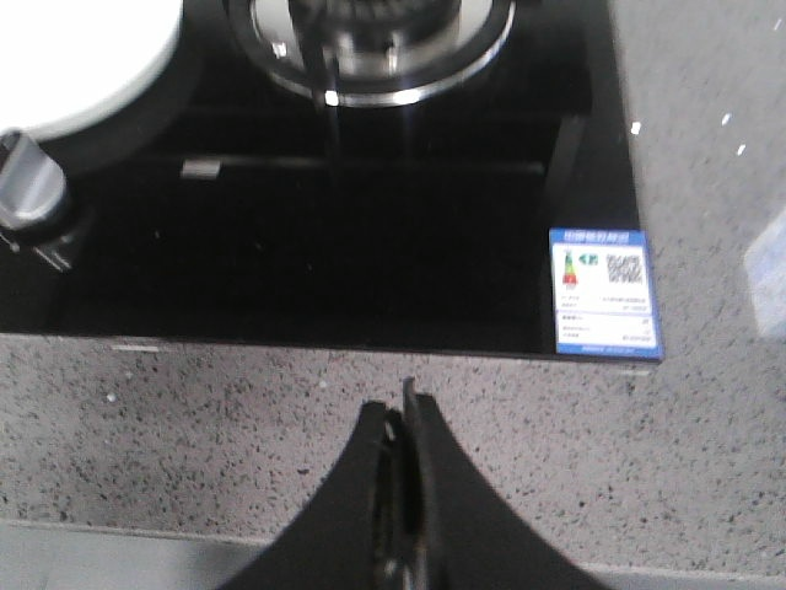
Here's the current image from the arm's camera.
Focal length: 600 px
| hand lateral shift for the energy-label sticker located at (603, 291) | Right by 99 millimeters. |
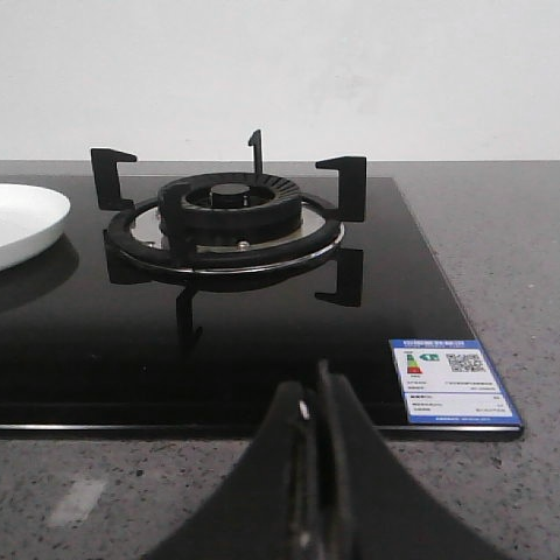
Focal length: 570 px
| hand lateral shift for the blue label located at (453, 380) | Right by 66 millimeters. |
